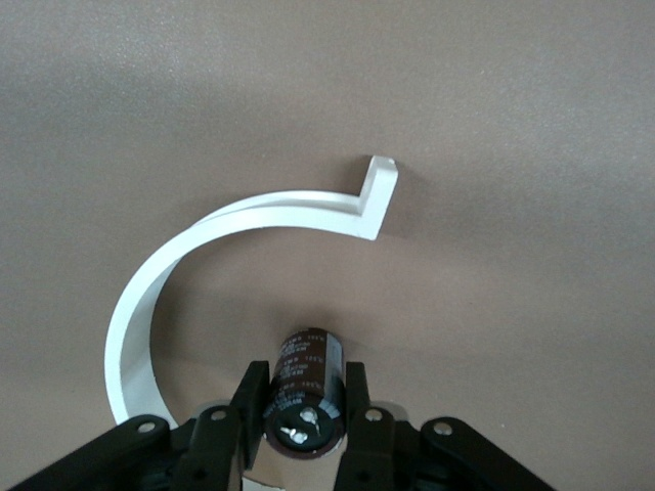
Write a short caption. Gripper at a capacitor beside a white curved part
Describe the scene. A black gripper reaches in from the bottom of the view, with a dark brown cylindrical capacitor between its fingers. Behind it, a white curved piece with a bent end lies on a plain grayish-brown surface.
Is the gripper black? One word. Yes
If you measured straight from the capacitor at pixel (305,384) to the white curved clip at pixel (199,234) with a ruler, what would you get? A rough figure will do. around 0.06 m
